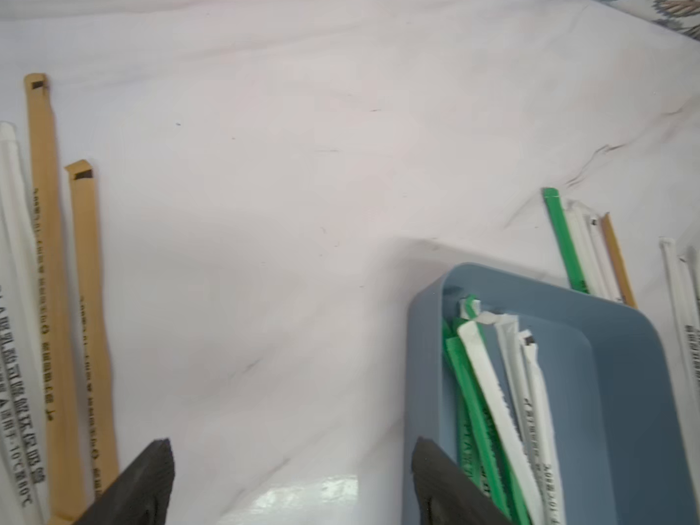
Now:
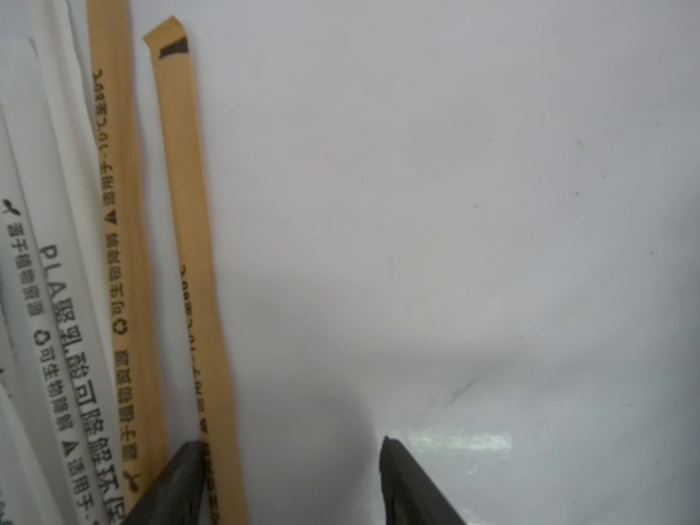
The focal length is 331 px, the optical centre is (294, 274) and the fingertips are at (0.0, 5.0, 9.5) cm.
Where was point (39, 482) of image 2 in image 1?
out of view
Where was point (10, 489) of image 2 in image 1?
out of view
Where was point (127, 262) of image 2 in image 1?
[50, 294]
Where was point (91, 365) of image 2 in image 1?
[18, 355]
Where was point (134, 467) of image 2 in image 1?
[51, 406]
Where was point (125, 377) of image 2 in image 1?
[47, 357]
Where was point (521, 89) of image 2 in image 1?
[290, 199]
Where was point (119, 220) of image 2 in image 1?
[46, 270]
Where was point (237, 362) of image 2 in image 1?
[114, 350]
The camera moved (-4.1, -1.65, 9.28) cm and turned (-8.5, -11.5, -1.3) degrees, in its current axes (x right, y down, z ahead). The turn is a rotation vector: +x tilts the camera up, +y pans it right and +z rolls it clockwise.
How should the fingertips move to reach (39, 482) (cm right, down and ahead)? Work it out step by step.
Same point in image 1: out of view, so can't triangulate
Depth ~ 8.6 cm
Right of the camera ~ -6.7 cm
Down from the camera ~ 5.1 cm
Offset = (right, down, depth) - fingertips = (-6.7, 5.1, 8.6) - (0.0, 5.0, 9.5) = (-6.7, 0.1, -0.9) cm
Would closing now pinch that exact spot? no
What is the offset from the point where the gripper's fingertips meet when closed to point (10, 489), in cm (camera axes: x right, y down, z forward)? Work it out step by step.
Same point in image 1: out of view, so can't triangulate
Depth ~ 8.5 cm
Right of the camera ~ -7.3 cm
Down from the camera ~ 5.2 cm
Offset = (right, down, depth) - fingertips = (-7.3, 5.2, 8.5) - (0.0, 5.0, 9.5) = (-7.3, 0.2, -1.0) cm
Would closing now pinch that exact spot? no
